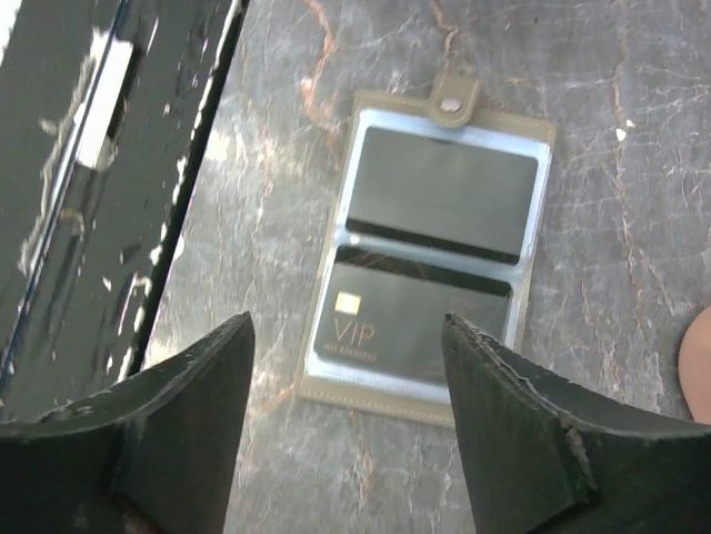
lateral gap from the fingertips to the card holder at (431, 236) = Right: 4 cm
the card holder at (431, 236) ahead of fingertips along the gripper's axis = 8 cm
